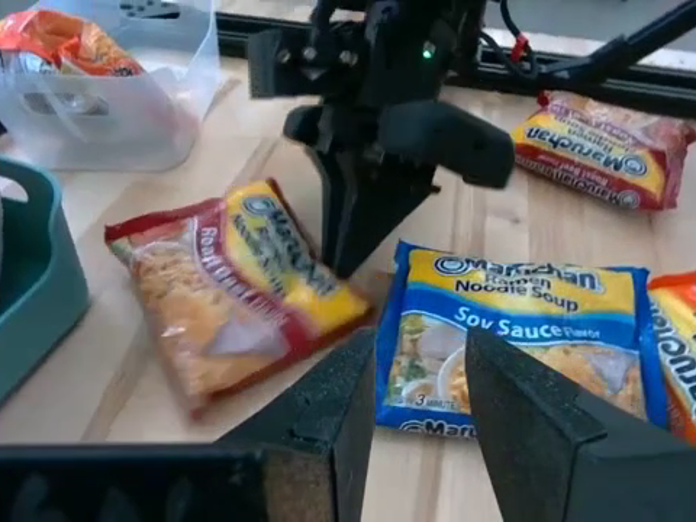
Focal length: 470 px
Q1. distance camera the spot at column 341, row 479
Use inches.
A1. 2.4 in.

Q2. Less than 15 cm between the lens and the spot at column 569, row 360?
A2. No

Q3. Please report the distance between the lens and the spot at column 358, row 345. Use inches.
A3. 3.7 in.

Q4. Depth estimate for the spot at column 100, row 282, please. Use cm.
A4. It's about 30.7 cm away.

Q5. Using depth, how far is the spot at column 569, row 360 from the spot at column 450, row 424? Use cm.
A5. Around 6.6 cm.

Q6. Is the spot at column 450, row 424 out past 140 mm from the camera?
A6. Yes

